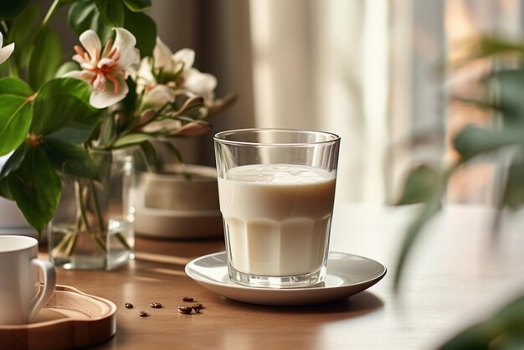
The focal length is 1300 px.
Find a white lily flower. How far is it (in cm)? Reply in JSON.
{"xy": [105, 65], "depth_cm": 104.0}
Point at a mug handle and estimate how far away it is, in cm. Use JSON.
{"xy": [46, 285], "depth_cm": 86.2}
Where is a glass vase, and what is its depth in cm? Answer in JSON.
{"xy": [96, 215], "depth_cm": 109.5}
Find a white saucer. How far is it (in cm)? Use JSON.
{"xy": [331, 290], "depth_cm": 93.8}
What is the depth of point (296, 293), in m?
0.932
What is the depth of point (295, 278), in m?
0.968
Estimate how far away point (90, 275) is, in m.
1.063
